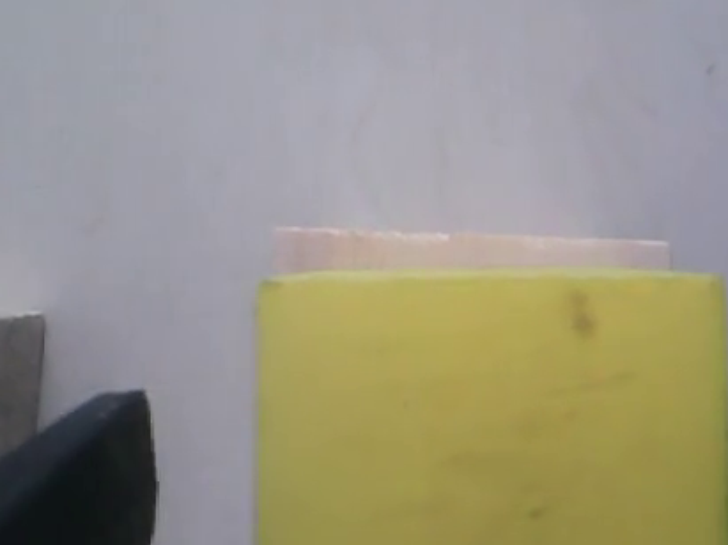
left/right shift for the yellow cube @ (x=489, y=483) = Right 0.3cm.
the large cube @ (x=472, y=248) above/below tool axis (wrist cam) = Up 0.7cm.
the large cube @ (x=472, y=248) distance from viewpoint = 17.4cm.
